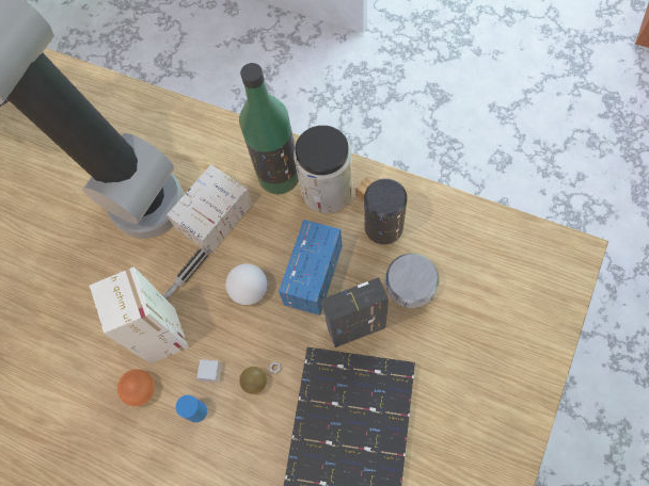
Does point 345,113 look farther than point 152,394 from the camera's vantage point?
Yes

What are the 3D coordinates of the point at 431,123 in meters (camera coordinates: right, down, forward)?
(0.353, -0.395, 2.168)

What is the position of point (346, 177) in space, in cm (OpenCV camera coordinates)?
(3.5, -10.4, 104.6)

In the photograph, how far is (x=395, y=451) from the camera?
0.964 m

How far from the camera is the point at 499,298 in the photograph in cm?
106.3

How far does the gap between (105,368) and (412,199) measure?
0.583m

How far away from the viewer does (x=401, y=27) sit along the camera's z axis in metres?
2.318

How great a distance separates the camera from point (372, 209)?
3.288 ft

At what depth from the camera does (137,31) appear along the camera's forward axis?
238.5cm

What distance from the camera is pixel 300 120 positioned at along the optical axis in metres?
2.202

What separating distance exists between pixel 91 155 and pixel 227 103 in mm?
1333

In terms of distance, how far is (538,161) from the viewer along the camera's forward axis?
2093 mm

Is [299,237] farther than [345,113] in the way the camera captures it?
No

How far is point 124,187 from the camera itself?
40.10 inches

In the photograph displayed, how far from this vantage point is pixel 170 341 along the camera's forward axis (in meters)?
1.000

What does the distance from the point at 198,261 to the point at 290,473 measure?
0.375m

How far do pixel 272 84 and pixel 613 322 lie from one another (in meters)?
1.322

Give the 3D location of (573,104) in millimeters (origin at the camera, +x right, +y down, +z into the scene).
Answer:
(815, -452, 2161)

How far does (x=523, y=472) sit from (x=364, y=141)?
138.0cm

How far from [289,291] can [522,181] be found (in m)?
1.286
